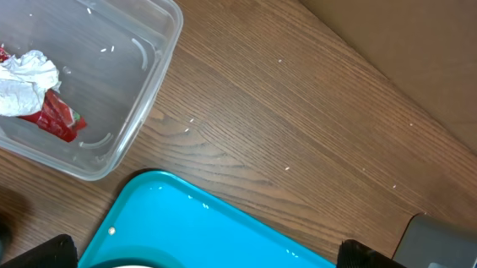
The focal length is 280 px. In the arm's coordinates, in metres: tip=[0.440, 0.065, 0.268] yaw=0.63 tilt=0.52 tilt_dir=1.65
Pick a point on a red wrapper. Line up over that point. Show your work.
Red wrapper: pixel (59, 118)
Spot straight below the gripper: (146, 175)
Offset right in the image ≈ -0.096 m
Offset up in the image ≈ 0.065 m
Image right, in the arm's axes = (cos(yaw), sin(yaw)) = (cos(0.63), sin(0.63)) = (0.808, 0.589)
Image up, in the arm's axes = (-sin(yaw), cos(yaw)) = (-0.589, 0.808)
Move = offset right · image right + offset up · image up = -0.096 · (0.808, 0.589) + 0.065 · (-0.589, 0.808) = (-0.116, -0.004) m
New position = tip + move = (0.440, 0.065) + (-0.116, -0.004) = (0.324, 0.061) m
Distance to move = √((-0.116)² + (-0.004)²) = 0.116 m
Lined up to begin with (within 0.02 m)? 0.116 ≥ 0.02, so no
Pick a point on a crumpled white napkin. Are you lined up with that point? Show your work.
Crumpled white napkin: pixel (9, 80)
Spot straight below the gripper: (146, 175)
Offset right in the image ≈ -0.136 m
Offset up in the image ≈ 0.099 m
Image right, in the arm's axes = (cos(yaw), sin(yaw)) = (cos(0.63), sin(0.63)) = (0.808, 0.589)
Image up, in the arm's axes = (-sin(yaw), cos(yaw)) = (-0.589, 0.808)
Move = offset right · image right + offset up · image up = -0.136 · (0.808, 0.589) + 0.099 · (-0.589, 0.808) = (-0.168, 0.000) m
New position = tip + move = (0.440, 0.065) + (-0.168, 0.000) = (0.272, 0.065) m
Distance to move = √((-0.168)² + 0.000²) = 0.168 m
Lined up (within 0.02 m)? 0.168 ≥ 0.02, so no
